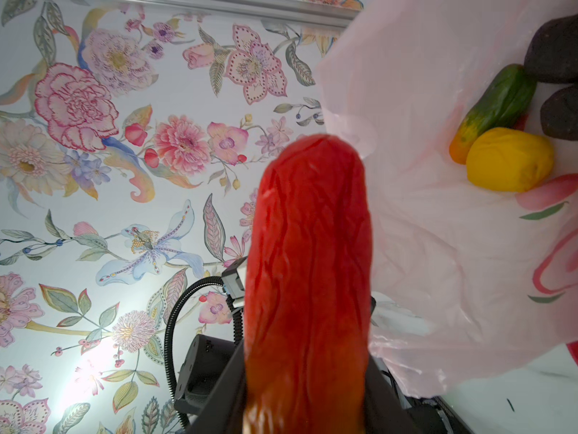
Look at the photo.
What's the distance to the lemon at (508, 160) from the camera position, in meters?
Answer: 0.247
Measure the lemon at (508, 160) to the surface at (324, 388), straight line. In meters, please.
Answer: 0.308
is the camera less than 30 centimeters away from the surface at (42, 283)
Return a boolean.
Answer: False
